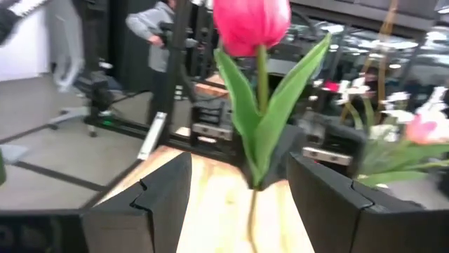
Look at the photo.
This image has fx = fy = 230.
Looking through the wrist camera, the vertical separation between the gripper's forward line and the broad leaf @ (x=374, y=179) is 162mm down.
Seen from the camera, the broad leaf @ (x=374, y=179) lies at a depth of 377mm.
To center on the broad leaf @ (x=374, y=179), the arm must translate right.
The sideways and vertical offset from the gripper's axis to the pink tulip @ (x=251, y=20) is 3mm right and 64mm up.
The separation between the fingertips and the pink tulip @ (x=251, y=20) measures 68mm.
